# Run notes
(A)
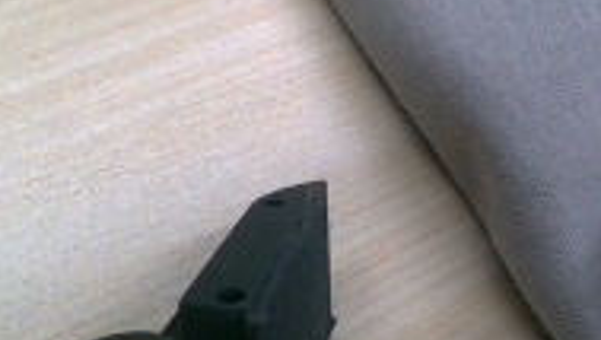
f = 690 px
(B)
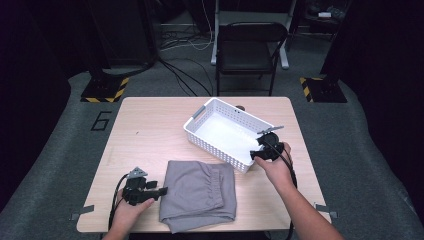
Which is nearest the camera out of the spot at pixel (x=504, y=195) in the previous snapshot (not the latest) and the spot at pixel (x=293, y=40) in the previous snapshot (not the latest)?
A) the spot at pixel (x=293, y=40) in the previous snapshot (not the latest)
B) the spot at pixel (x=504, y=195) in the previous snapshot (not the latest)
B
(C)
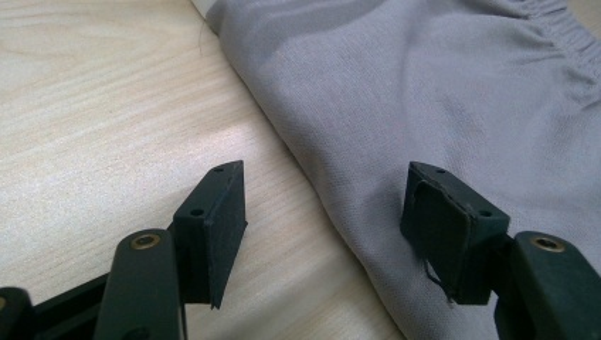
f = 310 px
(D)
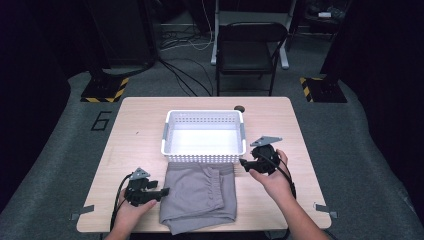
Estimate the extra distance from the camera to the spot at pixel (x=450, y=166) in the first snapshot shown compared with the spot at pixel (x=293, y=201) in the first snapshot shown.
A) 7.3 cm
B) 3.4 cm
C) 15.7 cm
B
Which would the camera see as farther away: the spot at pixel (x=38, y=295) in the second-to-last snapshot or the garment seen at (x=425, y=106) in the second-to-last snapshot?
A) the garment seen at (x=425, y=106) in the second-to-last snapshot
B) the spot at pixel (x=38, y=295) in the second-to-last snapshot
A
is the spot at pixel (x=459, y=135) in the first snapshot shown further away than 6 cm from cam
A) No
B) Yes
B
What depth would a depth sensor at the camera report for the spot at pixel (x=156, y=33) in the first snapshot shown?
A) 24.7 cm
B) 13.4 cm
B
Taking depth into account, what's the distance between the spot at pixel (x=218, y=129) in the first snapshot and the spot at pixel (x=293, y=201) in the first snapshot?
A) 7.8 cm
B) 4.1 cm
B
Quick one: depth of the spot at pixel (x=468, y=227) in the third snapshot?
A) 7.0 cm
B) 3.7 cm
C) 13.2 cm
A
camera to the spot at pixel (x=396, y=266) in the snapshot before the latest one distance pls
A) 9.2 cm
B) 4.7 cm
A
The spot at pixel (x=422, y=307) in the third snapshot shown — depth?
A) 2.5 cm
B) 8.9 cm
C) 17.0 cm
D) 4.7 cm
B
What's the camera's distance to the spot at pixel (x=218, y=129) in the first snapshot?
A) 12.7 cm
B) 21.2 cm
A
